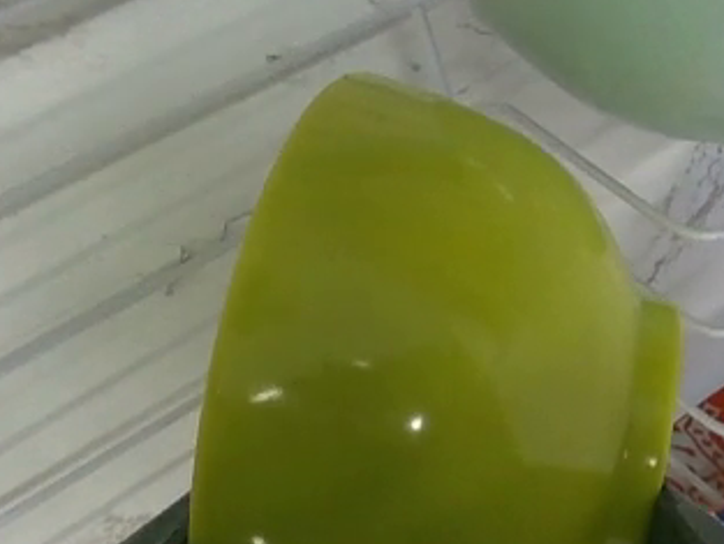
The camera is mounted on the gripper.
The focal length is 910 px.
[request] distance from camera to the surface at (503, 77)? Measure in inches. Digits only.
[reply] 10.1
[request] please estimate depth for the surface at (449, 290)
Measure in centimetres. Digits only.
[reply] 11.2
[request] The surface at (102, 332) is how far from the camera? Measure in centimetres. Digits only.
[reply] 22.6
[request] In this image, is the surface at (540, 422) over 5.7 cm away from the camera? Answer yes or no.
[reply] yes
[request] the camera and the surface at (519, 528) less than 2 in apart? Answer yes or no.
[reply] no
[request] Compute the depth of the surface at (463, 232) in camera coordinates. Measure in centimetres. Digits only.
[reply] 11.7
